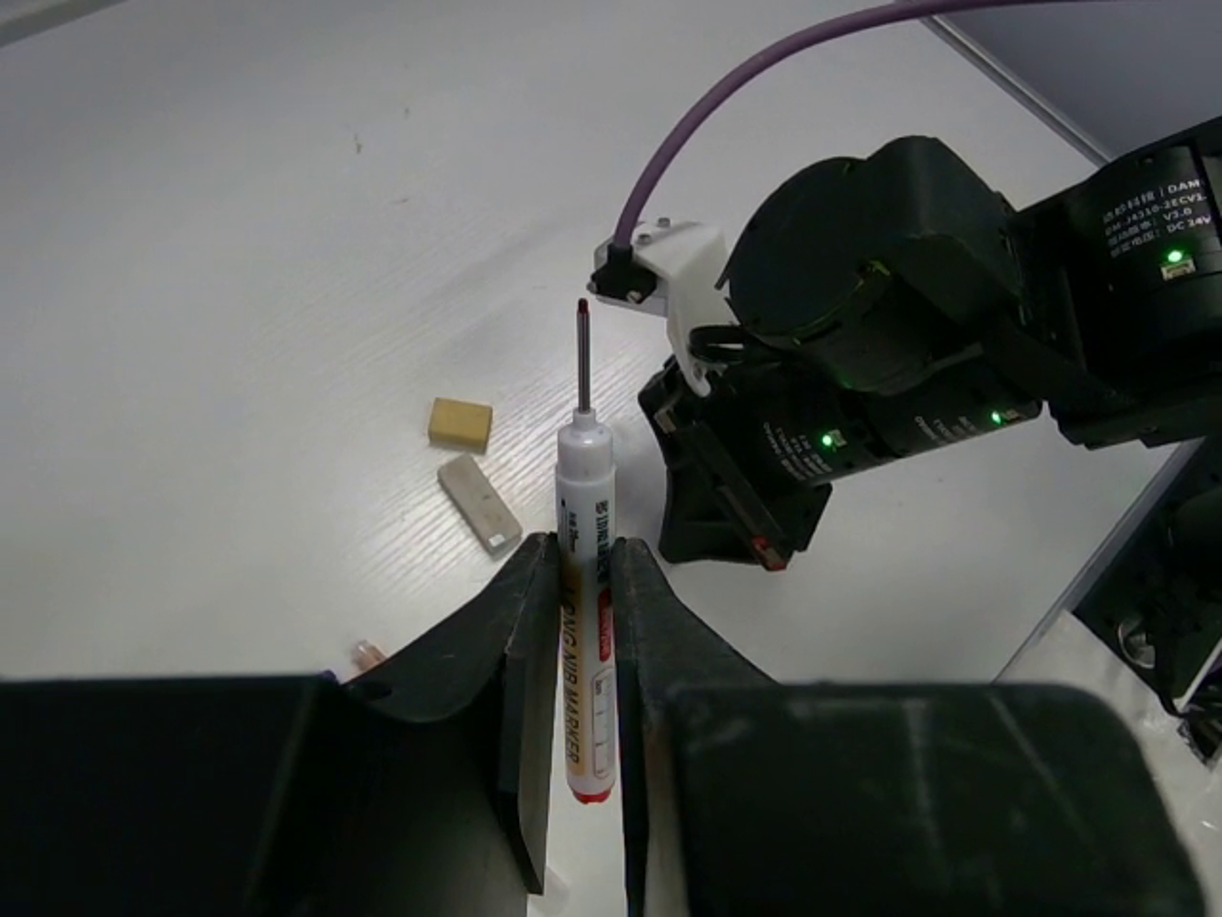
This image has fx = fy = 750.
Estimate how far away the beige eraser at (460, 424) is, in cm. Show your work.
True size ≈ 3.2 cm
Edge pixels: (431, 419), (489, 430)
Size in the image = √((489 - 431)² + (430 - 419)²) = 59 px
Distance = focal length · true size / size in the image = 750 · 3.2 / 59 = 40.7 cm
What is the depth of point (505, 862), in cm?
7.7
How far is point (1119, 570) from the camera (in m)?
0.446
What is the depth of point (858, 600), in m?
0.420
